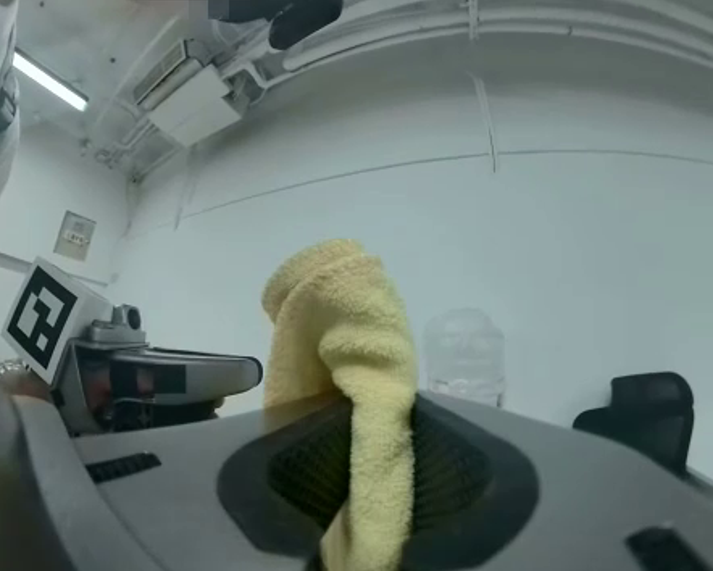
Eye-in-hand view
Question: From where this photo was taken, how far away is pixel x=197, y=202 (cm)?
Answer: 180.2cm

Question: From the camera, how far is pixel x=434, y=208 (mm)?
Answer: 996mm

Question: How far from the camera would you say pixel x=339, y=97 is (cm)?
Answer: 137.9cm

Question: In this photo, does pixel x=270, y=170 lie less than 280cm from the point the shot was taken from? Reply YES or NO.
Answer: YES

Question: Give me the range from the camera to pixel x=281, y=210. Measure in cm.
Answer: 136.0cm

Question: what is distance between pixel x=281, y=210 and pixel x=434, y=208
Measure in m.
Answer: 0.862m

